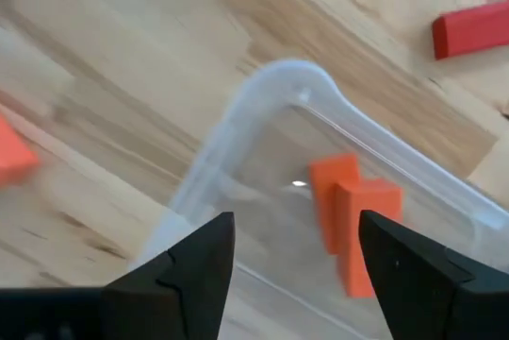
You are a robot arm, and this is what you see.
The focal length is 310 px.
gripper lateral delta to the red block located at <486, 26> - 11.5 centimetres right
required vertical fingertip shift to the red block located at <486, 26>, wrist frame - 7.2 centimetres up
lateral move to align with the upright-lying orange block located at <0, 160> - 17.3 centimetres left
